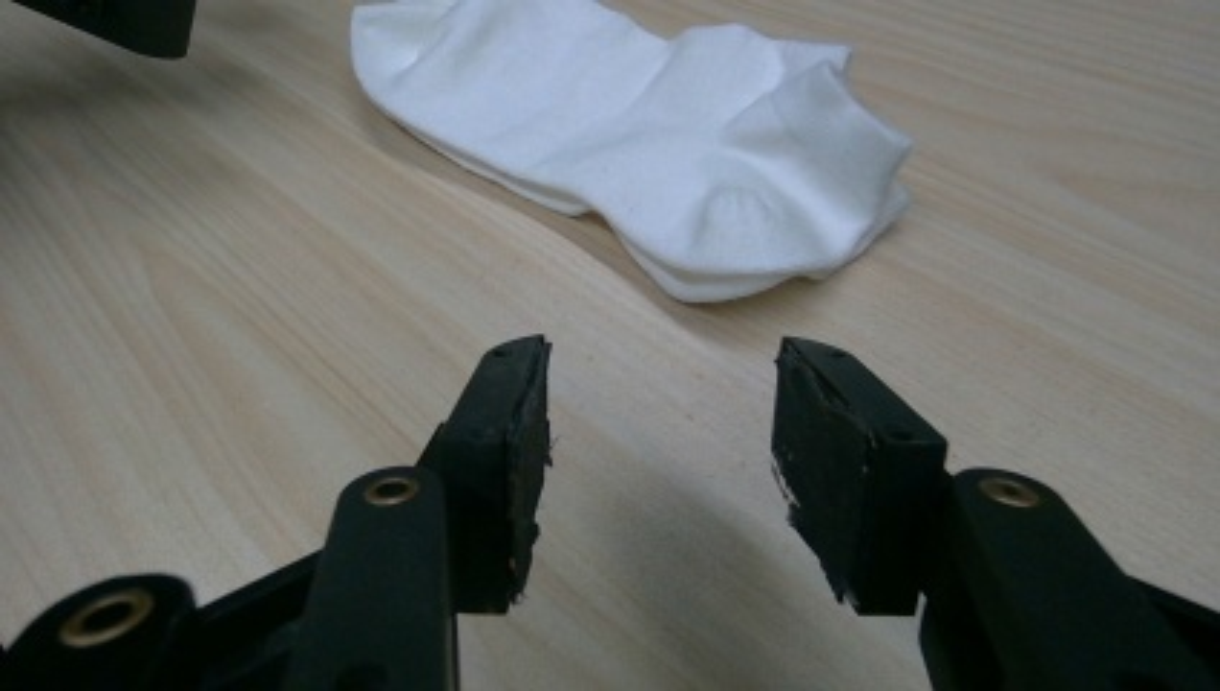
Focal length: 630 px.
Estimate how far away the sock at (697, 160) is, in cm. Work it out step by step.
Physical size ~ 15.6 cm
Endpoints: (379, 105), (903, 197)
Apparent size = sqrt((903 - 379)**2 + (197 - 105)**2) = 532 px
Depth = focal length * physical size / apparent size = 630 * 15.6 / 532 = 18.5 cm
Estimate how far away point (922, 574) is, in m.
0.07
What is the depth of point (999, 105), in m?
0.19
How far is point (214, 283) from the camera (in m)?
0.17
